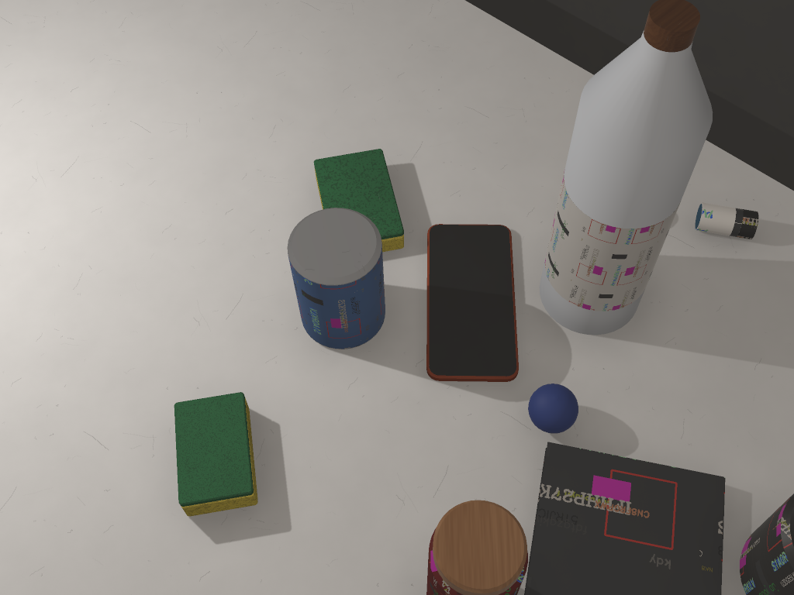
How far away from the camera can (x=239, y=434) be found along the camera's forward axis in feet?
2.306

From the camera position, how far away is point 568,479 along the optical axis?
2.284 ft

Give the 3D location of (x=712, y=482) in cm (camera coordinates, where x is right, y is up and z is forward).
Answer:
(24.3, -14.2, 69.3)

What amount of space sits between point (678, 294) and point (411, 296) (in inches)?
9.33

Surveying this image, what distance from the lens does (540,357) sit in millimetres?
768

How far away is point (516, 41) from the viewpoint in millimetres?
973

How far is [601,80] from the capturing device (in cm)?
59.2

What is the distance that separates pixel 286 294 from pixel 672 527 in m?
0.376

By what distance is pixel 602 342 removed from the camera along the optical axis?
0.775m

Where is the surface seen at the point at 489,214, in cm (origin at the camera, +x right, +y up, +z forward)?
(8.8, 7.9, 85.0)

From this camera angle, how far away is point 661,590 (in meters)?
0.651

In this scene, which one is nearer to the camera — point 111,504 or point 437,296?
point 111,504

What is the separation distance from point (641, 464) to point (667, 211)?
0.200 metres

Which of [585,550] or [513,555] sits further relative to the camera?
[585,550]

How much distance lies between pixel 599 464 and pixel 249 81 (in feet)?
1.757

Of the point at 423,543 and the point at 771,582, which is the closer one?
the point at 771,582

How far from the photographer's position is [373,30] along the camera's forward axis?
0.986 m
